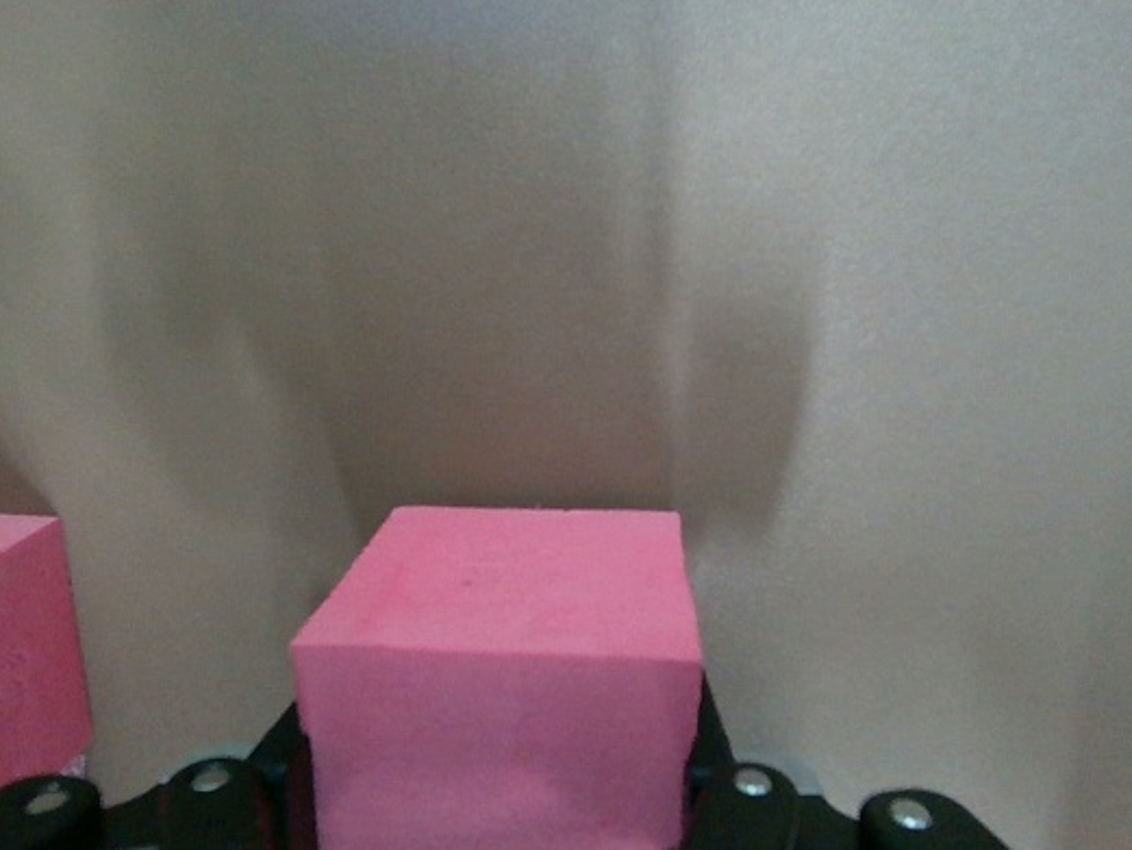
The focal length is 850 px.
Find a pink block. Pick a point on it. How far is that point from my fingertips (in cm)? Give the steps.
Where the fingertips would meet: at (512, 729), depth ≈ 16.4 cm
Pink block: at (498, 668), depth ≈ 11.8 cm
Forward = object depth - fingertip depth = 11.8 - 16.4 = -4.6 cm
Right of the fingertips ≈ 0.1 cm
Down from the fingertips ≈ -2.6 cm
Straight-line distance = √(forward² + right² + down²) = √((-4.6)² + 0.1² + (-2.6)²) = 5.3 cm
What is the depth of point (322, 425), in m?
0.183
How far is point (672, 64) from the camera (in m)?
0.158
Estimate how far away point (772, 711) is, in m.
0.189
